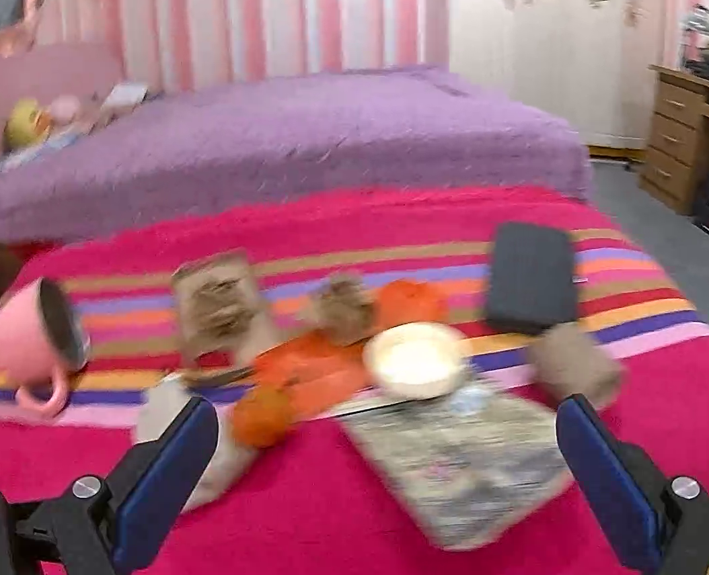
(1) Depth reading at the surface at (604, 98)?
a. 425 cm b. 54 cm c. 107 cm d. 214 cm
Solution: d.
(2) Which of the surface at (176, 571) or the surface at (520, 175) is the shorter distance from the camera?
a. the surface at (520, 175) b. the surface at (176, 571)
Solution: b.
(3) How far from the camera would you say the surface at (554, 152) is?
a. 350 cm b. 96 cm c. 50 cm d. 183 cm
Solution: b.
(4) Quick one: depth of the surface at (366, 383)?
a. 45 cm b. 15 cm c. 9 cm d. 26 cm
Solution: d.
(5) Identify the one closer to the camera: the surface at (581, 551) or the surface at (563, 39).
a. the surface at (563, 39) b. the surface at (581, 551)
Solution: b.
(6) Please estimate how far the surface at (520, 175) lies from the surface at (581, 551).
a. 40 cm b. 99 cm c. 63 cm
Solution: b.
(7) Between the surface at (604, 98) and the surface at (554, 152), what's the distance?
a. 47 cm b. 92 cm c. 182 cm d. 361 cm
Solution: c.
